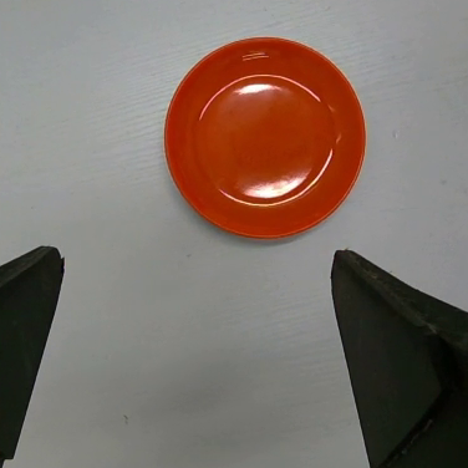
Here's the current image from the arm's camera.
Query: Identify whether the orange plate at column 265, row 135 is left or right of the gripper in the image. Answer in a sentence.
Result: Relative to the gripper, the orange plate at column 265, row 135 is on the right.
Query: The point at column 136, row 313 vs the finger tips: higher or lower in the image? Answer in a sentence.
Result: The point at column 136, row 313 is lower in the image.
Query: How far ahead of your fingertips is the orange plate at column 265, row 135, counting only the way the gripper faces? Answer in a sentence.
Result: Looking down the gripper's axis, the fingertips are behind the orange plate at column 265, row 135 by 20.1 cm.
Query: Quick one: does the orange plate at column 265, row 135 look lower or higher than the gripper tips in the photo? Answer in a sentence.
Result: In the photo, the orange plate at column 265, row 135 appears higher than the gripper tips.
